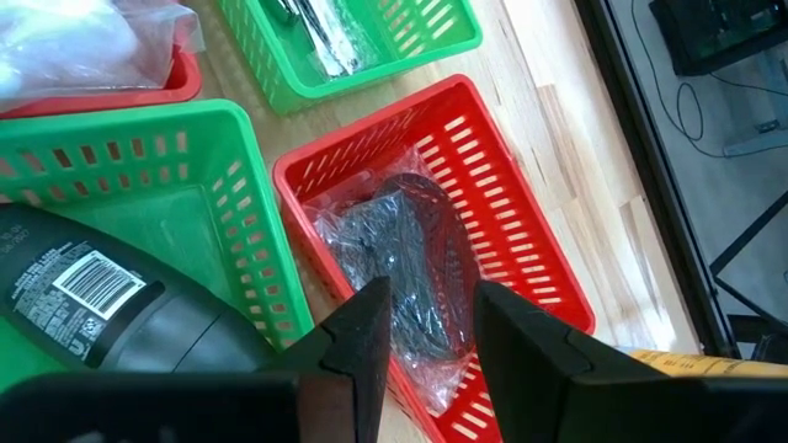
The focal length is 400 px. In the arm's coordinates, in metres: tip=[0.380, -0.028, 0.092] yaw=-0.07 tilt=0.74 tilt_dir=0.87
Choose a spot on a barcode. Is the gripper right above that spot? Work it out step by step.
Barcode: pixel (96, 282)
Where the gripper would land: (315, 301)
Error right in the picture ~ -0.086 m
Error up in the picture ~ 0.004 m
Picture right, in the arm's axes = (cos(yaw), sin(yaw)) = (cos(-0.07), sin(-0.07)) = (0.998, -0.070)
Picture up, in the arm's axes = (-sin(yaw), cos(yaw)) = (0.070, 0.998)
Move = error right * picture right + error up * picture up = -0.086 * (0.998, -0.070) + 0.004 * (0.070, 0.998) = (-0.086, 0.010) m
New position = tip + move = (0.380, -0.028) + (-0.086, 0.010) = (0.294, -0.018) m
Length of the move = sqrt((-0.086)**2 + 0.010**2) = 0.087 m
Lined up (within 0.02 m)? 0.087 >= 0.02, so no
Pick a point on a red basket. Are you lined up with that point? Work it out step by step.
Red basket: pixel (438, 122)
Where the gripper would land: (315, 301)
Error right in the picture ~ 0.053 m
Error up in the picture ~ 0.094 m
Picture right, in the arm's axes = (cos(yaw), sin(yaw)) = (cos(-0.07), sin(-0.07)) = (0.998, -0.070)
Picture up, in the arm's axes = (-sin(yaw), cos(yaw)) = (0.070, 0.998)
Move = error right * picture right + error up * picture up = 0.053 * (0.998, -0.070) + 0.094 * (0.070, 0.998) = (0.059, 0.090) m
New position = tip + move = (0.380, -0.028) + (0.059, 0.090) = (0.439, 0.062) m
Length of the move = sqrt(0.059**2 + 0.090**2) = 0.108 m
Lined up (within 0.02 m)? 0.108 >= 0.02, so no
